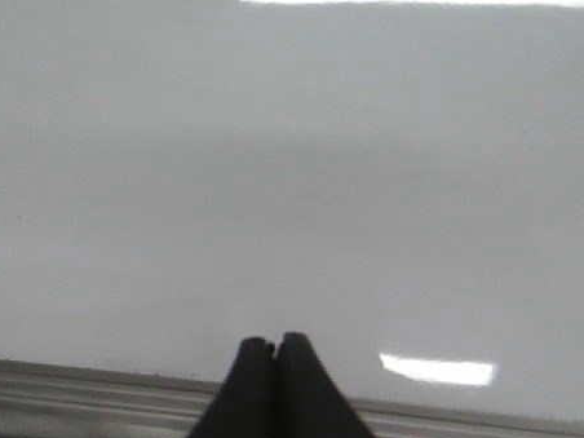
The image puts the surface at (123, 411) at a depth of 20.9 centimetres.
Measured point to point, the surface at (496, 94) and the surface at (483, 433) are 10.9 centimetres apart.
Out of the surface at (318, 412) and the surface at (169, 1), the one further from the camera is the surface at (169, 1).
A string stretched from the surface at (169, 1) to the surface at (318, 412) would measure 16.4 centimetres.
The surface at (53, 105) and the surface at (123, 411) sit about 10.5 centimetres from each other.
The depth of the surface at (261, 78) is 20.8 centimetres.
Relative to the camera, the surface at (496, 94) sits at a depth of 20.4 centimetres.
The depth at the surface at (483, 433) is 20.9 centimetres.
